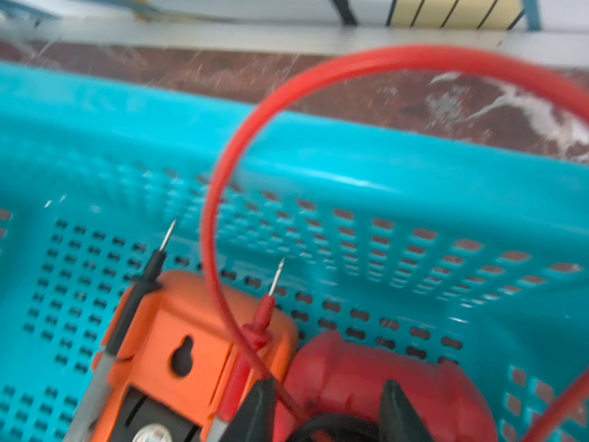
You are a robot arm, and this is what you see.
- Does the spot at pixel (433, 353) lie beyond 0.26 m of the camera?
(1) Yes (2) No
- 2
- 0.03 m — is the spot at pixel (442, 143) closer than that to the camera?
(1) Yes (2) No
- 2
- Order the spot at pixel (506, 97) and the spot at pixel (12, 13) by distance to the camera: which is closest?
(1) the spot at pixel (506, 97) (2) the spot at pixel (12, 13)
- 1
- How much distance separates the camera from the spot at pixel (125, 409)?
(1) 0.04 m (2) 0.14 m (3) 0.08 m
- 2
